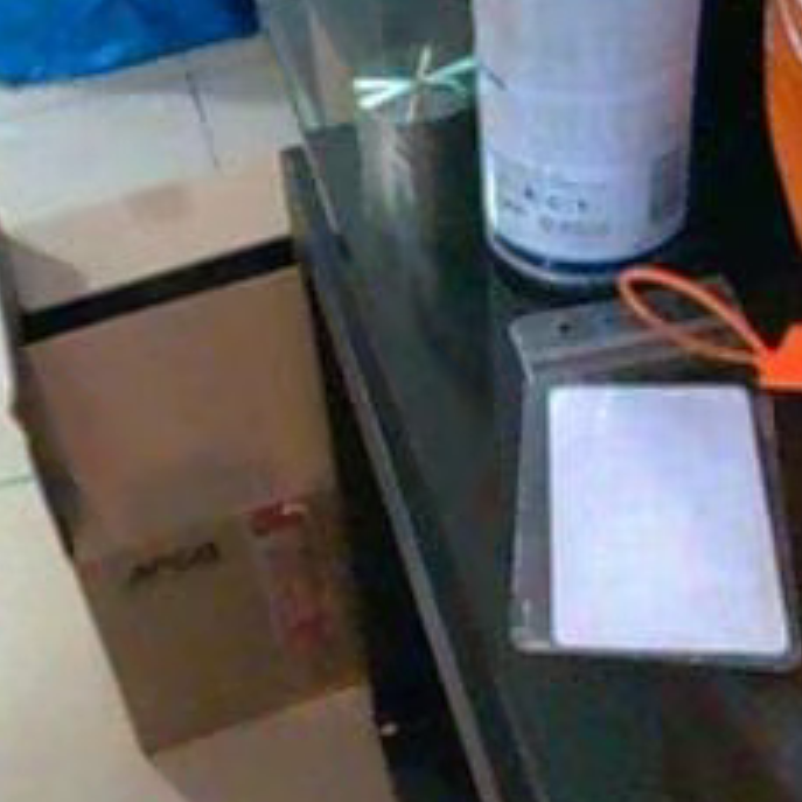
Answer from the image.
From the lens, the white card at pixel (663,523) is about 13.4 in away.
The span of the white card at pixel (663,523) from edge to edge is 2.1 in.
